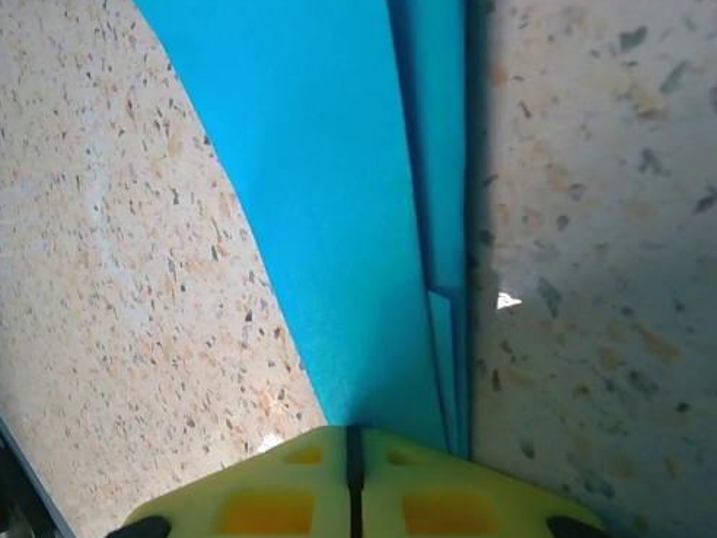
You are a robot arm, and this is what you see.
Q: Point x=483, y=532 nearer to the lens than point x=57, y=425? (yes/no)
A: Yes.
Q: Which one's nearer, point x=42, y=127 or point x=518, y=461?
A: point x=518, y=461
Q: In terms of distance to the camera, which is greater: point x=671, y=519 or point x=32, y=359?
A: point x=32, y=359
Q: Depth reading at the paper plane at x=305, y=137? I need it in millimeters. Digits only.
A: 80
